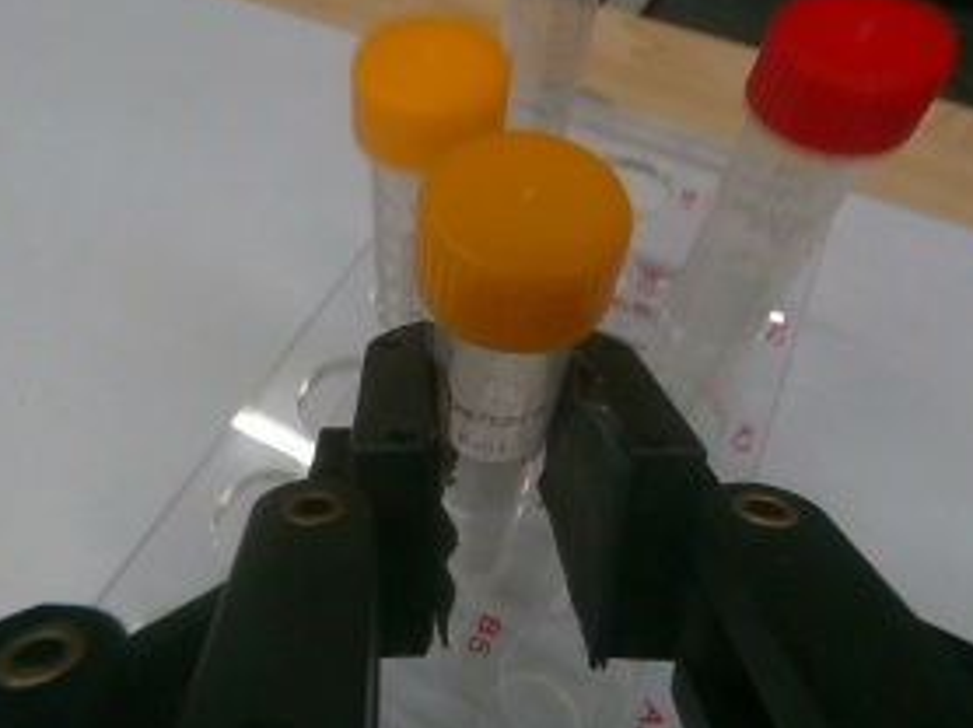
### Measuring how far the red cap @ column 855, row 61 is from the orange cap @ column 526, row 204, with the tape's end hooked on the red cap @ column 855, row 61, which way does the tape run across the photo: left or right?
left

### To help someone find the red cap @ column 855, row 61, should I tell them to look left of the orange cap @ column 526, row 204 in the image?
no

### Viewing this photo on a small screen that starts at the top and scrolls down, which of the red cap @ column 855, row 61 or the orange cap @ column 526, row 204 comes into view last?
the orange cap

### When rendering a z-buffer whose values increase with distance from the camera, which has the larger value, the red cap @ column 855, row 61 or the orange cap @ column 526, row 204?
the red cap

